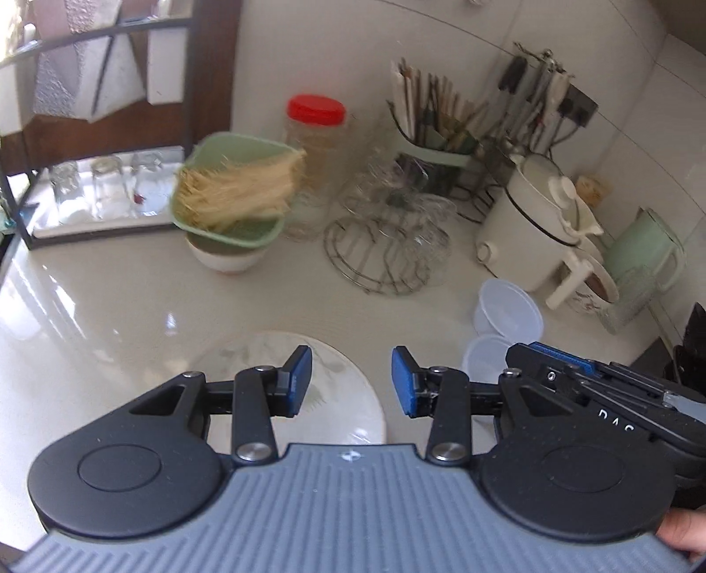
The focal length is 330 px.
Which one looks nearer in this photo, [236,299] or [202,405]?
[202,405]

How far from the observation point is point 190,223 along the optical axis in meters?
0.330

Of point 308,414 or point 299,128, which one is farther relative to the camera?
point 299,128

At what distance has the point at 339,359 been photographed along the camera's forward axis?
1.034 ft

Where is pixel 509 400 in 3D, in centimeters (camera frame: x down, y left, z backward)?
(3.4, -4.3, -7.9)

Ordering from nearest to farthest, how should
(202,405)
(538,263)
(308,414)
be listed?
(202,405) < (308,414) < (538,263)

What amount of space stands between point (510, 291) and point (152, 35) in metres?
0.590

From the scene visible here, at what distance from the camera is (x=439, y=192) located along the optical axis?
0.618 meters

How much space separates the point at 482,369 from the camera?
1.283 ft

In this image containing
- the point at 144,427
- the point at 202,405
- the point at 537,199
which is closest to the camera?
the point at 144,427

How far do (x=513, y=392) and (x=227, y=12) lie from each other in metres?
0.504

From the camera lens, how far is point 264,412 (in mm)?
76

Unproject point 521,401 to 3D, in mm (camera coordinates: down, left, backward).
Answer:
(34, -46, -77)

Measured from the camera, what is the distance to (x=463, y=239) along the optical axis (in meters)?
0.611

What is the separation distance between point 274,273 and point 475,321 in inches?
11.45

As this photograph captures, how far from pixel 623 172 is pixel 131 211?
1.289 meters

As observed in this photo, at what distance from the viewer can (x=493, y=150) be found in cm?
60.5

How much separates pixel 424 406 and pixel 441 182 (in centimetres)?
55.9

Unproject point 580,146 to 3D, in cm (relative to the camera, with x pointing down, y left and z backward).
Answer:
(-39.3, -67.6, -75.1)

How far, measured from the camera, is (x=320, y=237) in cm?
49.7

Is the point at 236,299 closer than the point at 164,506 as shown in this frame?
No

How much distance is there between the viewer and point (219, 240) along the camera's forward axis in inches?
12.77

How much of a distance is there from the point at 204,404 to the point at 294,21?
51.7 centimetres
